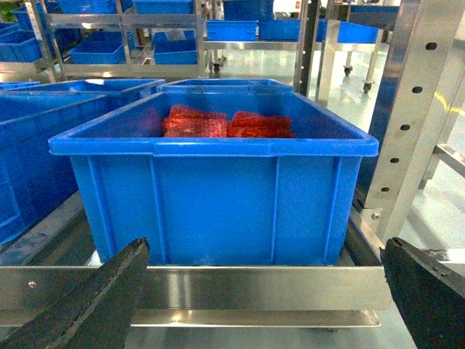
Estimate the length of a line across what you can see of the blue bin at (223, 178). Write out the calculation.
Actual size ≈ 31.0 cm
Endpoints: (76, 178), (356, 178)
Size in pixels = 356 − 76 = 280 px
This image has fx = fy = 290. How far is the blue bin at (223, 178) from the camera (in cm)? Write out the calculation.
Depth = focal length × actual size ÷ size in pixels = 290 × 31.0 ÷ 280 = 32.1 cm
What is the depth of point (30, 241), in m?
0.390
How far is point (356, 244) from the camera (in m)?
0.390
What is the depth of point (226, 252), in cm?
36.1
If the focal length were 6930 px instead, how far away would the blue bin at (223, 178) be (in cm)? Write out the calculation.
Depth = focal length × actual size ÷ size in pixels = 6930 × 31.0 ÷ 280 = 767.2 cm
